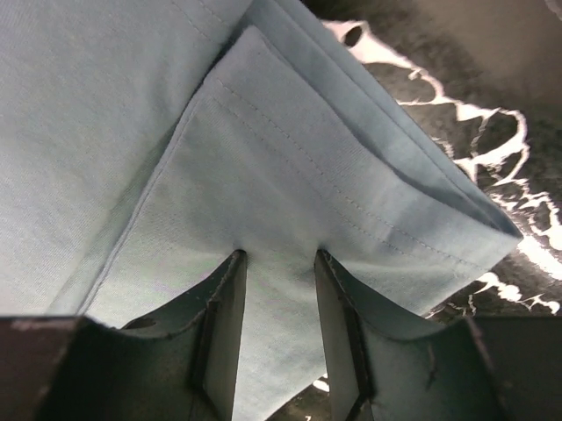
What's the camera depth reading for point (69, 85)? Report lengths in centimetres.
11.6
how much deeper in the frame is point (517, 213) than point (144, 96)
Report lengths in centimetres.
2.2
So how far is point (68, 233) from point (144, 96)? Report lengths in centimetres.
7.3
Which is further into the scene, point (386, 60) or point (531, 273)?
point (531, 273)
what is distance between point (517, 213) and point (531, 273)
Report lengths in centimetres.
3.7
